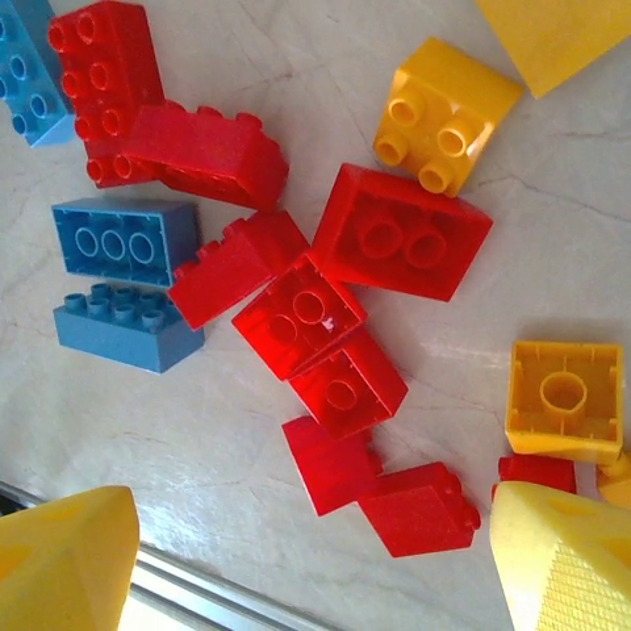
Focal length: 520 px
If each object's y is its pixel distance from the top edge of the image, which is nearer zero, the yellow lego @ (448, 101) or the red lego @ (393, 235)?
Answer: the yellow lego
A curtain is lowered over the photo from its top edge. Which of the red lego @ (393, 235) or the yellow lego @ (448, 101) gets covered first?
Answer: the yellow lego
